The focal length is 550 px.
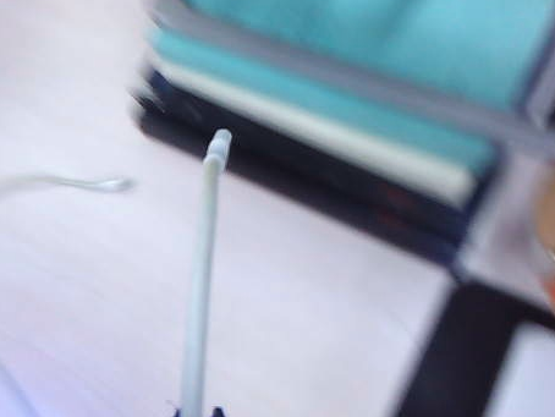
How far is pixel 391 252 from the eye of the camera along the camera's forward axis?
433mm

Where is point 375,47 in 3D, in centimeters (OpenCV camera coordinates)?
(6.7, -11.0, 37.9)

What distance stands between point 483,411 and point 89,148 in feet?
1.246

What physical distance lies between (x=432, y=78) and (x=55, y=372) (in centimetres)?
35.2

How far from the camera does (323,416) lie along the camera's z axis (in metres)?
0.400

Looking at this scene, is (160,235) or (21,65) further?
(21,65)

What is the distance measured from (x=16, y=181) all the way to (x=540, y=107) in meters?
0.432

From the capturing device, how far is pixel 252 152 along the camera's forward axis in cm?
43.7

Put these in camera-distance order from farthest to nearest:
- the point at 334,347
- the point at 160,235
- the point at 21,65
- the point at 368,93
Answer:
the point at 21,65
the point at 160,235
the point at 334,347
the point at 368,93

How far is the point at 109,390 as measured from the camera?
42.1 cm

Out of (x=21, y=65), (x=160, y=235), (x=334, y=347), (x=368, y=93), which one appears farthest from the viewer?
(x=21, y=65)

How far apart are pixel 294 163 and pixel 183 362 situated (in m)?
0.173

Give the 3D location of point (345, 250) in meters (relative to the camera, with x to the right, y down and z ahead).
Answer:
(0.053, 0.033, 0.438)

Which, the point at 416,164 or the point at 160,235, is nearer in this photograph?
the point at 416,164

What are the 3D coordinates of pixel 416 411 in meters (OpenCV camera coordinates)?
(0.097, 0.142, 0.396)

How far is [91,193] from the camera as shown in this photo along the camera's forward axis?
47.9 centimetres

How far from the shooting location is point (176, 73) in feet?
1.420

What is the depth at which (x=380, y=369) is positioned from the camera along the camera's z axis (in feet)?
1.334

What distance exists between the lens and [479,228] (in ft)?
1.403

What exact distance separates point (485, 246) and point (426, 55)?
151 mm

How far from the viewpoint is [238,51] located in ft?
1.270

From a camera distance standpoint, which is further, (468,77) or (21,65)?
(21,65)

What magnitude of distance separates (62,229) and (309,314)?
0.222 metres
